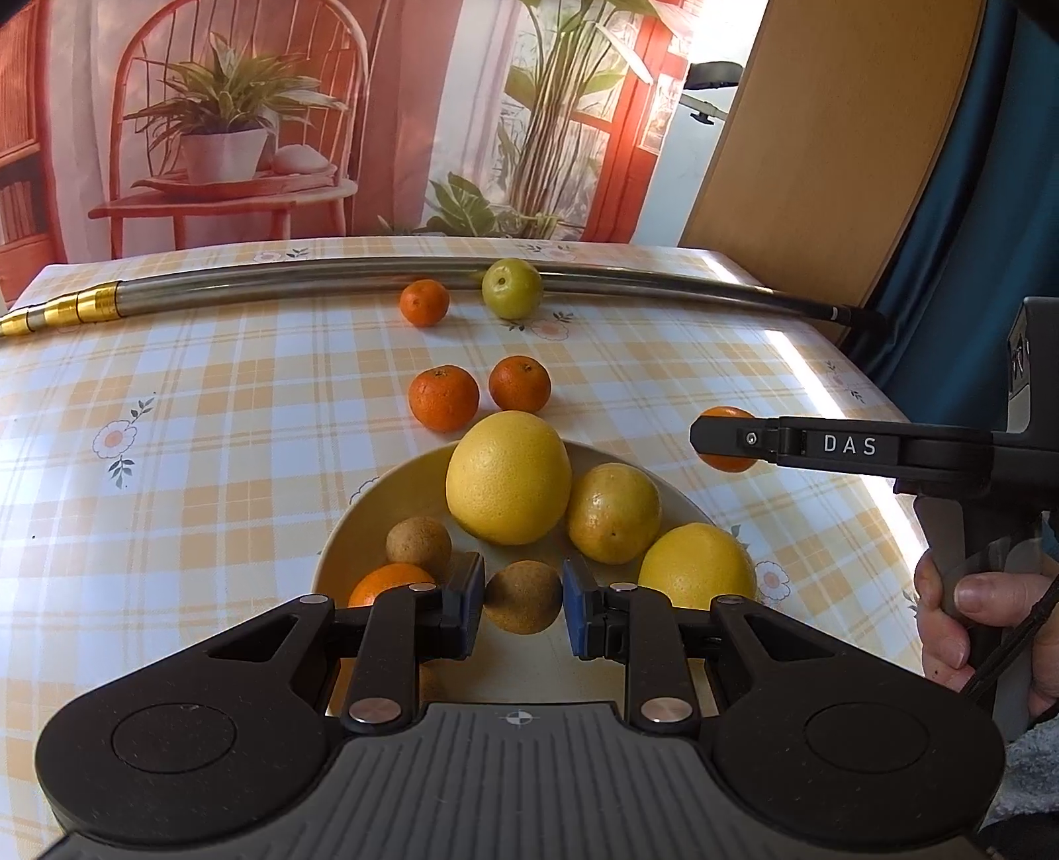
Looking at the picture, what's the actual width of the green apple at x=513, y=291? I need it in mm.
48 mm
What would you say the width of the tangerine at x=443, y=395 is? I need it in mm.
39 mm
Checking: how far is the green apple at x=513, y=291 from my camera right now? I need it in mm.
356 mm
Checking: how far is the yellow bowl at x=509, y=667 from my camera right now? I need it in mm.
190 mm
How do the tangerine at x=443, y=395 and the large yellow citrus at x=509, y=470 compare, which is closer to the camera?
The large yellow citrus
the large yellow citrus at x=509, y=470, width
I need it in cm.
5.2 cm
